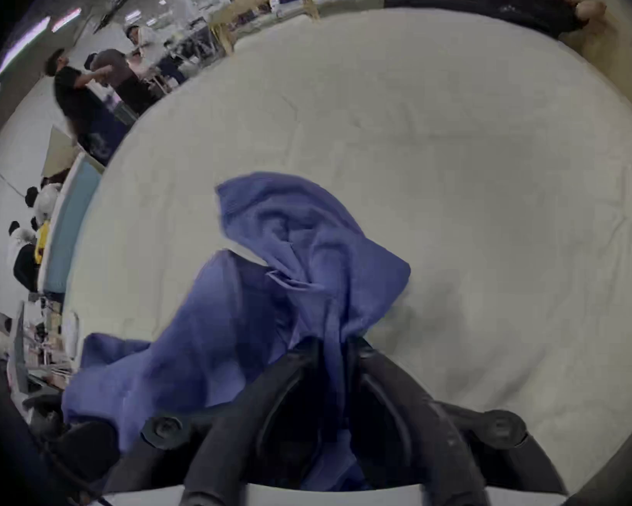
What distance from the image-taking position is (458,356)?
104 mm

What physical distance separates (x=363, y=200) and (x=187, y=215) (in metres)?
0.199

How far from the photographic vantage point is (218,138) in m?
0.265

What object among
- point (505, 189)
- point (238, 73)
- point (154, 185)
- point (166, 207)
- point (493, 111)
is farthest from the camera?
point (238, 73)

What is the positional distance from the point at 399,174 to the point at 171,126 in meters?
0.526

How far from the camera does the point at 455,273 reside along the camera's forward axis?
0.395 ft

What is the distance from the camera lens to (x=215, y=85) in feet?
1.296

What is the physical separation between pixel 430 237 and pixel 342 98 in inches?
7.64

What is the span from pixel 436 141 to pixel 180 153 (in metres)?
0.371

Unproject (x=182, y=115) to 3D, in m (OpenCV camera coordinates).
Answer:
(-0.325, -0.316, 0.388)

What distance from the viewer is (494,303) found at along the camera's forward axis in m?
0.105

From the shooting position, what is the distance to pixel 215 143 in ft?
0.860

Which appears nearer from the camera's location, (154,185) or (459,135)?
(459,135)

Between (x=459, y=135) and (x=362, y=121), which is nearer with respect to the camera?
(x=459, y=135)

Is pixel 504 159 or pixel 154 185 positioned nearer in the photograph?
pixel 504 159

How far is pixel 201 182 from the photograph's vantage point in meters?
0.239

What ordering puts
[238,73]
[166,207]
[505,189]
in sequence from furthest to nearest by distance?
[238,73] → [166,207] → [505,189]

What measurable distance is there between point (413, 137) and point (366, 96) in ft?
0.292

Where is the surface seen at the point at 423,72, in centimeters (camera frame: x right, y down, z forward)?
(13.3, -23.4, 19.4)

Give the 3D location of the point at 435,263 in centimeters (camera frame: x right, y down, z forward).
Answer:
(7.7, 0.7, 12.7)

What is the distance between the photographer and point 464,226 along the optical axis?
12.7cm

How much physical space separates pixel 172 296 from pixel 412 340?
0.725 ft

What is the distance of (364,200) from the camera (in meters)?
0.158
